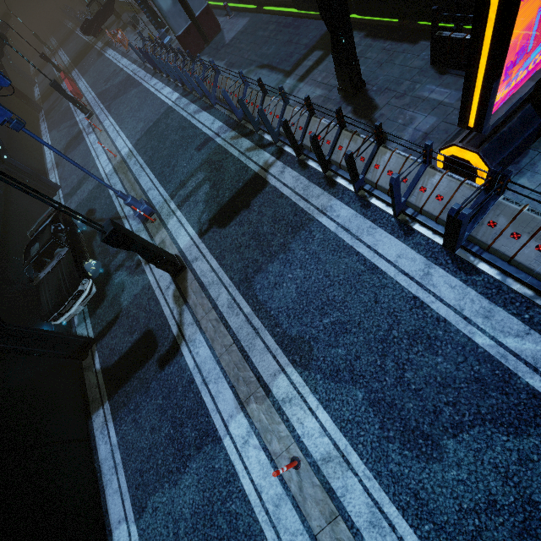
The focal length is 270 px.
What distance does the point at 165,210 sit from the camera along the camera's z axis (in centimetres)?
1027

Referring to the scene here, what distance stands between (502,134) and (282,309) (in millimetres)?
5307

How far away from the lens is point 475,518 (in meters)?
3.83

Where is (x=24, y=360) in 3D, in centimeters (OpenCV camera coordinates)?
(-711, 261, 783)

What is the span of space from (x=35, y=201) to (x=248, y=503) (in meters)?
17.5

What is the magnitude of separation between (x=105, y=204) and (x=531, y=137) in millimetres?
14710

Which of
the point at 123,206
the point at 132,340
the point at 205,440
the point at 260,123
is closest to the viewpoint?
the point at 205,440

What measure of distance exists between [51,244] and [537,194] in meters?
14.5

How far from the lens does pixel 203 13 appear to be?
1334 centimetres

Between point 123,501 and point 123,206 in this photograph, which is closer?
point 123,501

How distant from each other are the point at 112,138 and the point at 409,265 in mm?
17193

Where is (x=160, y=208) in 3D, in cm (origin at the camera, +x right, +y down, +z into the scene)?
(-428, -241, 1049)

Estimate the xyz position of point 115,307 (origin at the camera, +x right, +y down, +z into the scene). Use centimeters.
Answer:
(-538, 127, 938)

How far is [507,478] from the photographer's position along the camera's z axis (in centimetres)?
384

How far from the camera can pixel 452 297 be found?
4973 mm

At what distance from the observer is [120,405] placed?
24.9ft

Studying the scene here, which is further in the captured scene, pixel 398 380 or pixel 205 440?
pixel 205 440

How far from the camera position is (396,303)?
17.6 ft

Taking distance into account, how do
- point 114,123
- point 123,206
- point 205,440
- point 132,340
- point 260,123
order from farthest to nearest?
point 114,123
point 123,206
point 260,123
point 132,340
point 205,440

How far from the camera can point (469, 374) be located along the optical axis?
14.6 ft

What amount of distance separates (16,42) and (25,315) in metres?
72.7

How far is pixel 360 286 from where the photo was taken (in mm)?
5816

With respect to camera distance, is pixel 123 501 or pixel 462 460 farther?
pixel 123 501
